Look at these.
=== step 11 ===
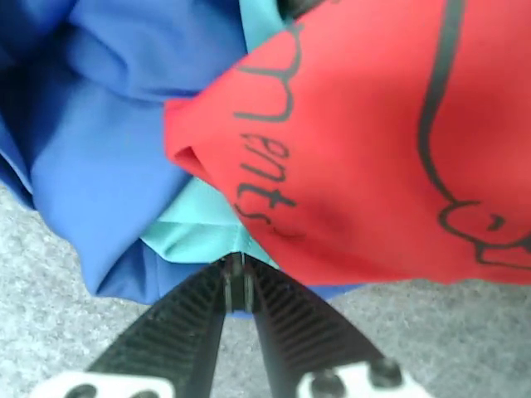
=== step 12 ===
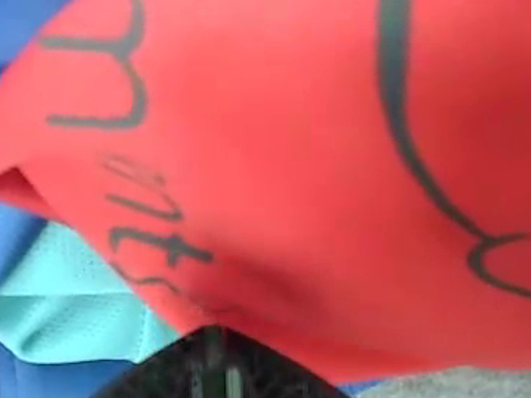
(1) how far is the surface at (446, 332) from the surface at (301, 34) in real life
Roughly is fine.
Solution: Around 7 cm.
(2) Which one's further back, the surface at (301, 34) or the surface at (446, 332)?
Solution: The surface at (446, 332) sits farther back.
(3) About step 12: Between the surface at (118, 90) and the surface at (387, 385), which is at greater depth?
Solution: The surface at (387, 385), it's more distant.
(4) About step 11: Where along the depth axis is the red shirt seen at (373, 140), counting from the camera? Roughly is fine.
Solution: Roughly 8 cm.
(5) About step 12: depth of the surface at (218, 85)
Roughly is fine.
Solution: 7 cm or so.
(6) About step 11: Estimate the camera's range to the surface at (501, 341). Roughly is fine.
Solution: The surface at (501, 341) sits about 19 cm away.
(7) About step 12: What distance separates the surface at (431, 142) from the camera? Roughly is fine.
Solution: Maybe 8 cm.
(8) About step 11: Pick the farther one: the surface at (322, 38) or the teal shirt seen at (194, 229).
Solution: The teal shirt seen at (194, 229) is the farther one.
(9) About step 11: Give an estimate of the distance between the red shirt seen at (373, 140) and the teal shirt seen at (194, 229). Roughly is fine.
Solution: It comes to 9 cm.
